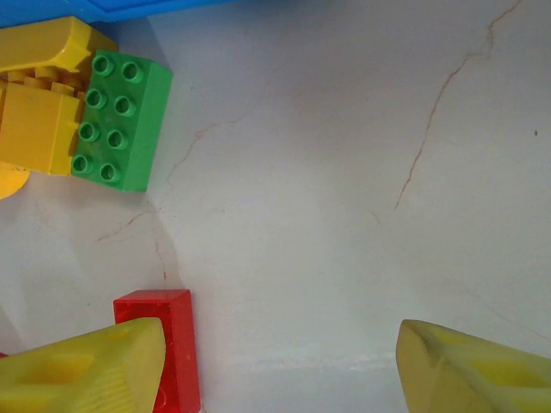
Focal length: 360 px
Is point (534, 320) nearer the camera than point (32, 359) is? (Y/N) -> N
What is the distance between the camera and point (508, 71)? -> 15.1 cm
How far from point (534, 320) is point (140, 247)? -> 19.1 cm
